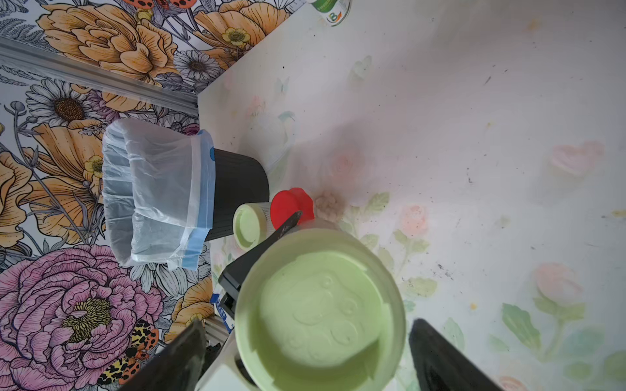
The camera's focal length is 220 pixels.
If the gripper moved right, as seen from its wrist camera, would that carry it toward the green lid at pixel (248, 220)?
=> No.
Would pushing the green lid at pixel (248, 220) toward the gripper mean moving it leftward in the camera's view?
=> No.
